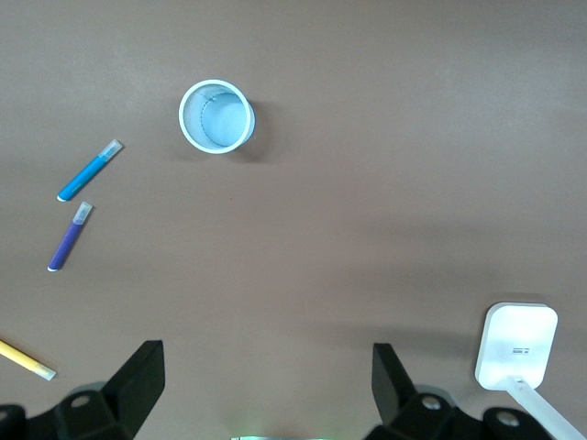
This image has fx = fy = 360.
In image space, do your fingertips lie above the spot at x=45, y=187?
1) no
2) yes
1
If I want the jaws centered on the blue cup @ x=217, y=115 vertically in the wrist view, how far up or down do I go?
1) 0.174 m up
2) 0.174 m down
1
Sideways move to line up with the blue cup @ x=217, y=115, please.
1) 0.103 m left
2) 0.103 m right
1
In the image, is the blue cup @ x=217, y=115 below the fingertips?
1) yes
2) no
2
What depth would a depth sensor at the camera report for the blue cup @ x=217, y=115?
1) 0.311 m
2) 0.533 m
2
